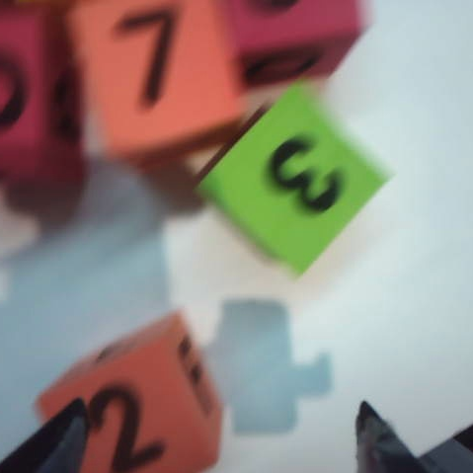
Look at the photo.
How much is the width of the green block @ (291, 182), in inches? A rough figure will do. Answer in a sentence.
The breadth of the green block @ (291, 182) is about 2in.
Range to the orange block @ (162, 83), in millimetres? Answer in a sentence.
In this image, the depth of the orange block @ (162, 83) is roughly 156mm.
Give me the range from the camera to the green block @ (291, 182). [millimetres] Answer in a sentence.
From the viewpoint of this photo, the green block @ (291, 182) is 162mm away.
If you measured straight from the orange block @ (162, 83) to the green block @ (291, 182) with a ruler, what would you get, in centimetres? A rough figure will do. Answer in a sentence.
In the real scene, the orange block @ (162, 83) and the green block @ (291, 182) are separated by 6cm, point to point.
